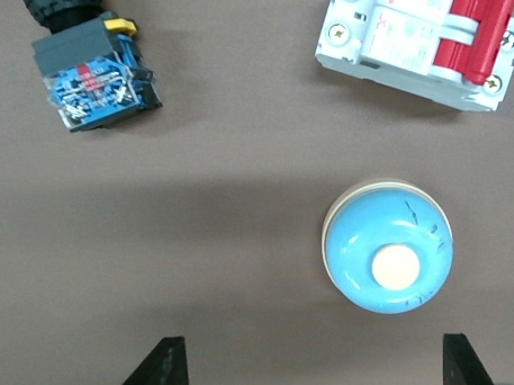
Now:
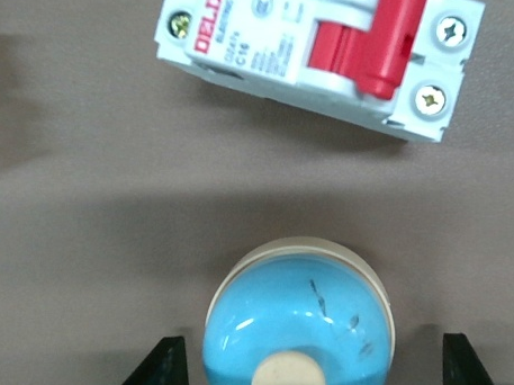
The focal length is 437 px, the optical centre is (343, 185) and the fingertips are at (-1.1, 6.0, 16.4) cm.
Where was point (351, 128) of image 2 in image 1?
[423, 101]
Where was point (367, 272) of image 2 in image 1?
[435, 202]
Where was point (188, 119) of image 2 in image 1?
[306, 93]
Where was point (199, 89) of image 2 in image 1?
[315, 72]
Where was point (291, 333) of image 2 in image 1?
[395, 234]
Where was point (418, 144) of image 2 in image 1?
[469, 113]
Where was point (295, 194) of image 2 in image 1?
[382, 147]
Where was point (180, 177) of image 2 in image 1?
[300, 134]
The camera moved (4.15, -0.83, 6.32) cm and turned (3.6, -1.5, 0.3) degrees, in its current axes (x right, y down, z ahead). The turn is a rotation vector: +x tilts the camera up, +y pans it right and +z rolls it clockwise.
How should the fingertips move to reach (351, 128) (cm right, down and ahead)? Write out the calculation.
Same point in image 1: (423, 101)
Lens distortion: small
Corrected for the turn = (423, 101) rotated by (-3.6, 1.5, -0.3) degrees = (434, 128)
Parallax in x = 434 - 351 = 83 px
Pixels from centre = 434 - 343 = 91 px
Depth = (focal length * move right - pixels from centre * move ahead) / parallax = (437 * 4.15 - 91 * 6.32) / 83 = (1813.55 - 575.12) / 83 = 1238.43 / 83 = 14.9 cm
Right of the camera = (x - centre x) * depth / focal length = (351 - 343) * 14.9 / 437 = 0.3 cm
Down from the camera = (y - centre y) * depth / focal length = (128 - 185) * 14.9 / 437 = -1.9 cm
Offset = (right, down, depth) - fingertips = (0.3, -1.9, 14.9) - (-1.1, 6.0, 16.4) = (1.4, -7.9, -1.5) cm
Between the fingers? no
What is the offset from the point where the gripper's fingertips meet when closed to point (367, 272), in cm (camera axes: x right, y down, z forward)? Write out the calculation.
Same point in image 1: (435, 202)
Lens distortion: small
Corrected for the turn = (435, 202) rotated by (-3.6, 1.5, -0.3) degrees = (448, 229)
Parallax in x = 448 - 367 = 81 px
Pixels from centre = 448 - 343 = 105 px
Depth = (focal length * move right - pixels from centre * move ahead) / parallax = (437 * 4.15 - 105 * 6.32) / 81 = (1813.55 - 663.6) / 81 = 1149.95 / 81 = 14.2 cm
Right of the camera = (x - centre x) * depth / focal length = (367 - 343) * 14.2 / 437 = 0.8 cm
Down from the camera = (y - centre y) * depth / focal length = (272 - 185) * 14.2 / 437 = 2.8 cm
Offset = (right, down, depth) - fingertips = (0.8, 2.8, 14.2) - (-1.1, 6.0, 16.4) = (1.9, -3.2, -2.2) cm
Between the fingers? no
